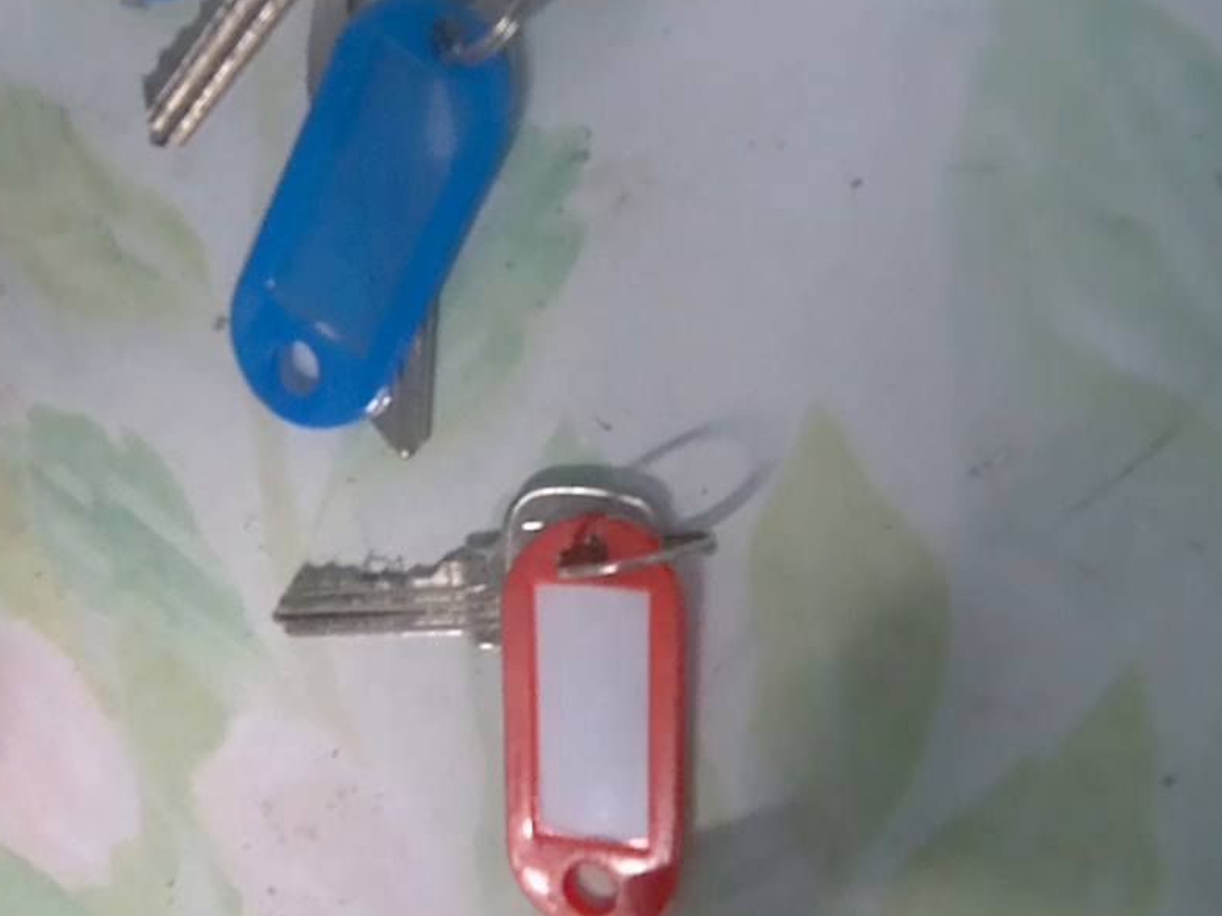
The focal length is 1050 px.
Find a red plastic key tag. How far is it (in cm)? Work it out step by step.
Location: (595, 595)
Opposite edges: (506, 726), (685, 720)
Apparent size = sqrt((685 - 506)^2 + (726 - 720)^2) = 179 px
True size ≈ 2.2 cm
Distance = focal length * true size / apparent size = 1050 * 2.2 / 179 = 12.9 cm
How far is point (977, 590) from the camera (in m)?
0.11
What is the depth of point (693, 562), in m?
0.12
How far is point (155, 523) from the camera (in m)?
0.14
